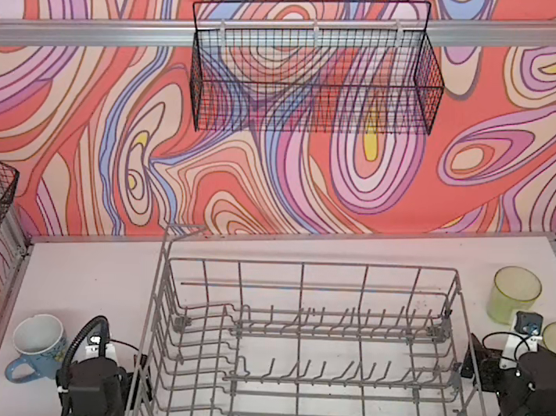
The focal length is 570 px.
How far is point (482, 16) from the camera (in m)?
0.942
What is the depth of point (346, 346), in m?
1.032
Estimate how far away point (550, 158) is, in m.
1.150
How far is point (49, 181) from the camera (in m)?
1.161
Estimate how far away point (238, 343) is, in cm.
101.8
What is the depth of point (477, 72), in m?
1.018
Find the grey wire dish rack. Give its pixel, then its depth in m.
(271, 409), 0.955 m
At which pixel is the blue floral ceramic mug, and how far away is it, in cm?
(38, 339), 96.9 cm
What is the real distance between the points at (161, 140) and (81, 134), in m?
0.149
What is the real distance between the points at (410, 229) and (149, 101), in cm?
61.8
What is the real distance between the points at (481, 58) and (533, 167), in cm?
28.2
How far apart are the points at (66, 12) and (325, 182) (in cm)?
56.2
